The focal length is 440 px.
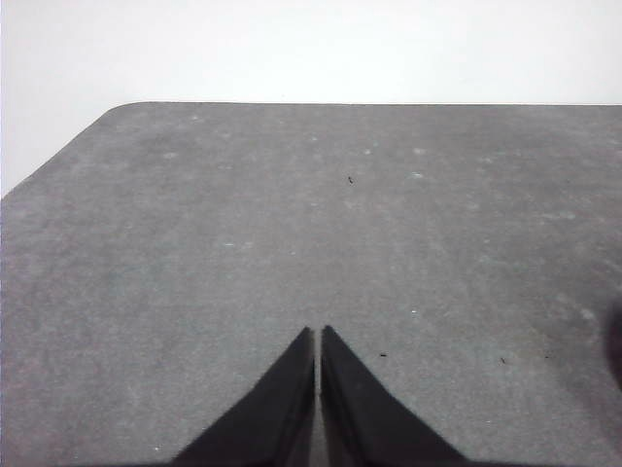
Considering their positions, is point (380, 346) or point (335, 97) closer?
point (380, 346)

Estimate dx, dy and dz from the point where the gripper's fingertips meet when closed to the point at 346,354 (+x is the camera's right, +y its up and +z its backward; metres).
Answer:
(0.006, 0.001, 0.020)

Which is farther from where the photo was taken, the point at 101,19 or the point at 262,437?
the point at 101,19

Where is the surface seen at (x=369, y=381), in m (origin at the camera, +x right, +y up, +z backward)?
(0.011, -0.030, -0.090)

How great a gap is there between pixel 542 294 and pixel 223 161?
14.27 inches

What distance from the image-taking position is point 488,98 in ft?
2.369

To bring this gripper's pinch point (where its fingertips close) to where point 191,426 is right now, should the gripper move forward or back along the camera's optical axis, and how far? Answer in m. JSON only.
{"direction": "forward", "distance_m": 0.107}

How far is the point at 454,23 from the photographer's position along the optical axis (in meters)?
0.659

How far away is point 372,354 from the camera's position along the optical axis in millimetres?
272

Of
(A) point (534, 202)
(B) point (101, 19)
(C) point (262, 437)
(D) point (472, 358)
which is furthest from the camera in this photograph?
(B) point (101, 19)

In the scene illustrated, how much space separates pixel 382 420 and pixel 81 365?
24.5cm

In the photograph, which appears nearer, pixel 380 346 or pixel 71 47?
pixel 380 346

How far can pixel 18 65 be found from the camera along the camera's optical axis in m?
0.663

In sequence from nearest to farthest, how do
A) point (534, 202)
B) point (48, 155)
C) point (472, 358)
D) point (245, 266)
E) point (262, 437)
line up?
point (262, 437), point (472, 358), point (245, 266), point (534, 202), point (48, 155)

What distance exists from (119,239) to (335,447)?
0.332 metres

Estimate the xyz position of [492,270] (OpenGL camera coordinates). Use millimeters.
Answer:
(136, -29, -346)

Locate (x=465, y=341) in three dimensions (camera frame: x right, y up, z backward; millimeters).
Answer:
(94, -68, -282)

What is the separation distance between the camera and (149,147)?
1.813 feet

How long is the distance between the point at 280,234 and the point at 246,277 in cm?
6.5

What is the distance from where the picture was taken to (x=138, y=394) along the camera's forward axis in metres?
0.247

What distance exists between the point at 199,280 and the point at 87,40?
1.694ft

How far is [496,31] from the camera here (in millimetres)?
666

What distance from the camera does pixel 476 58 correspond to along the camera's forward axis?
2.254 feet

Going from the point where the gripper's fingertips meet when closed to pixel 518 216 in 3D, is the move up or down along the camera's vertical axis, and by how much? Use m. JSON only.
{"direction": "up", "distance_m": 0.046}

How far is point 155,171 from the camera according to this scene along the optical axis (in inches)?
19.45

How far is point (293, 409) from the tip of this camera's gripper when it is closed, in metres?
0.041

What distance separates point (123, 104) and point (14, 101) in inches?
6.73
